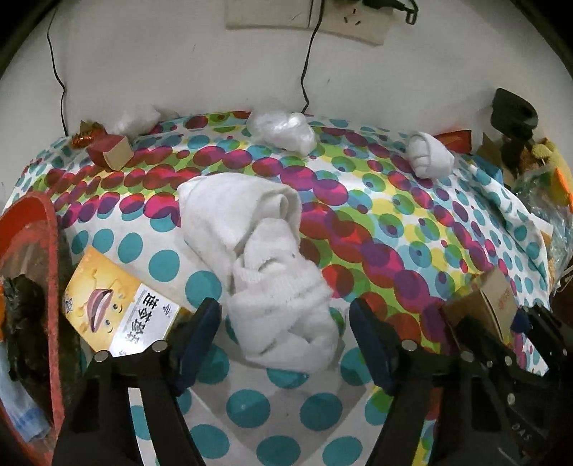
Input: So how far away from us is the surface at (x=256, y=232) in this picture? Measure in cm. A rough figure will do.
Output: 10 centimetres.
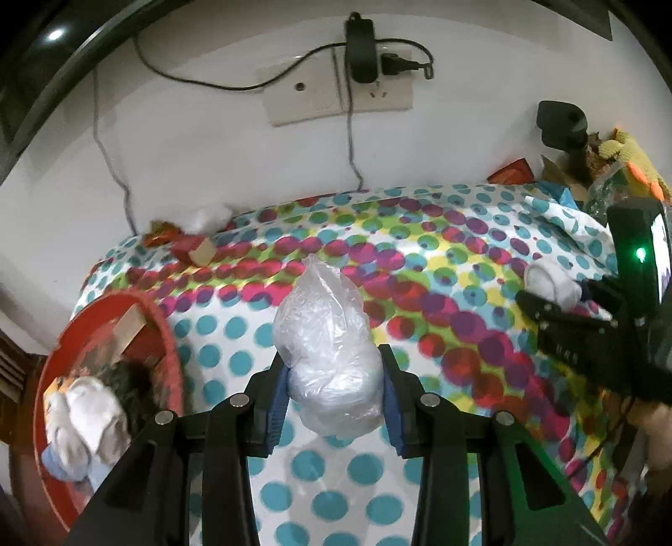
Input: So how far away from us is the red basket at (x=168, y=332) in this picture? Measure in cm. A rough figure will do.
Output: 19 centimetres.
